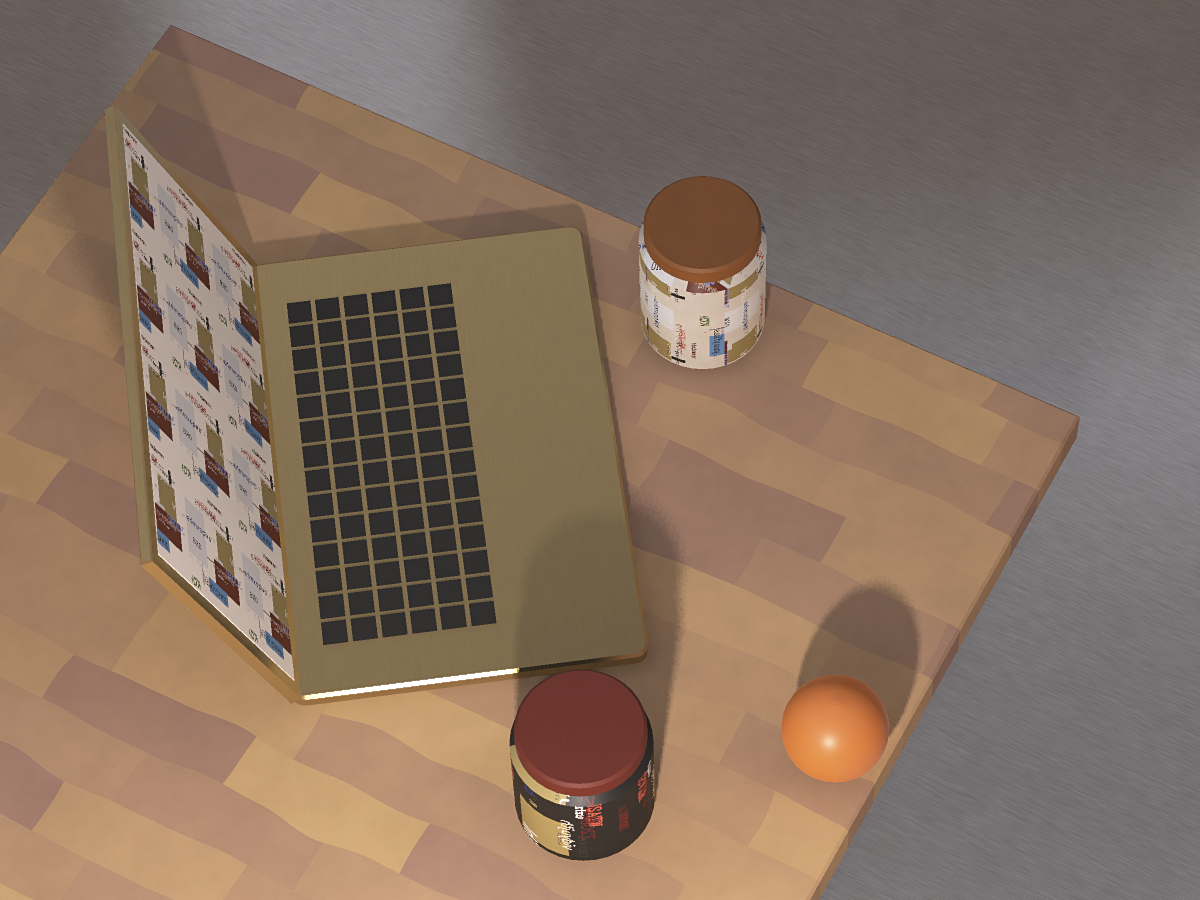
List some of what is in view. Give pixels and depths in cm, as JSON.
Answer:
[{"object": "ball", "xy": [835, 728], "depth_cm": 232.8}, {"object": "laptop", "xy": [372, 449], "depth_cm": 249.9}]

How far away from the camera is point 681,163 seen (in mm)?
3477

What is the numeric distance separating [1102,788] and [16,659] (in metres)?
1.06

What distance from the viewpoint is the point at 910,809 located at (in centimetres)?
313.2

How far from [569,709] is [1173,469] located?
3.711 ft

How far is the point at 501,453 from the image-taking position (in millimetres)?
2497

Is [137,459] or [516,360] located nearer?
[137,459]

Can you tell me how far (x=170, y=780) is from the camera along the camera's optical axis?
239.1 centimetres

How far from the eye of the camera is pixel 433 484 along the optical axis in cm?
248.4

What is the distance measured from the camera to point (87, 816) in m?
2.38

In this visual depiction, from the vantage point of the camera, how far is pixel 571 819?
2301 millimetres

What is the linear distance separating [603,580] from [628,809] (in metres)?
0.19

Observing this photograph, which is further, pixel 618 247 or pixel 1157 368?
pixel 1157 368

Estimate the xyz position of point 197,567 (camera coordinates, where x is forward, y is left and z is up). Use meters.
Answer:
(2.302, 0.243, -0.071)

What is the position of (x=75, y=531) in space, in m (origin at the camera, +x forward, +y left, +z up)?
(2.487, 0.342, -0.053)

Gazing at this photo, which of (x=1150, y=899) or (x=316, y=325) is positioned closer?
(x=316, y=325)

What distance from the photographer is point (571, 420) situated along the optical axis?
2.51 metres

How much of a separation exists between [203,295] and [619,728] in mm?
414
